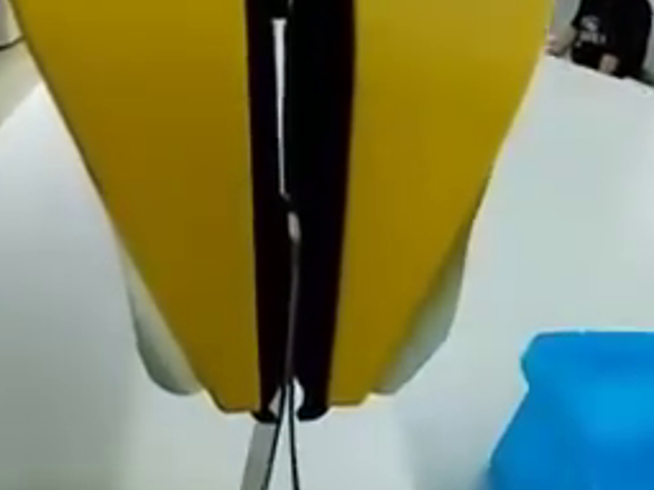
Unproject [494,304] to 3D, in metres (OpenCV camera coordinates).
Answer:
(0.076, 0.025, 0.236)

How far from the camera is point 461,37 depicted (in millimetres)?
43

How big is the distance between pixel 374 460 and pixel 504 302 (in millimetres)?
111

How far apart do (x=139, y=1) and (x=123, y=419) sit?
154 millimetres

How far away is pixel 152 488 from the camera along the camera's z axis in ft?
0.467

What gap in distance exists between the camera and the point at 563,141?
1.439 feet

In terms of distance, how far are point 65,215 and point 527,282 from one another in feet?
0.774

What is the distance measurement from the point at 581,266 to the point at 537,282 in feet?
0.133

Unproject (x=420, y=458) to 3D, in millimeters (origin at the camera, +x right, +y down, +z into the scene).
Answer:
(31, 68, 164)

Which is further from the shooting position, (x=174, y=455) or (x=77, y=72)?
(x=174, y=455)

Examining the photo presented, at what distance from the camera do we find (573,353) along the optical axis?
0.461ft

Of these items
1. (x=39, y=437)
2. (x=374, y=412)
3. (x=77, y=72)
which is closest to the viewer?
(x=77, y=72)

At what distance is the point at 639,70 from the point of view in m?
1.876

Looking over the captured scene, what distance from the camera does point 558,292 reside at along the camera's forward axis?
0.829 feet

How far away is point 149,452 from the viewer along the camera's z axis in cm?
15.3

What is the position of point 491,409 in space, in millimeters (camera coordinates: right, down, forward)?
(61, 58, 185)

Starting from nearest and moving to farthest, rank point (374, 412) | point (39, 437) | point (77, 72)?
1. point (77, 72)
2. point (39, 437)
3. point (374, 412)

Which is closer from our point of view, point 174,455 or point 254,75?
point 254,75

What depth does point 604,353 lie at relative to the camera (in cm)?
14.3

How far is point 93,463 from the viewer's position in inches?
5.75

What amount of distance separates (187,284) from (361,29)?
0.082 feet

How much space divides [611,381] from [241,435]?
0.121 m

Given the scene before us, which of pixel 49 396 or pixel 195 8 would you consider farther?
pixel 49 396
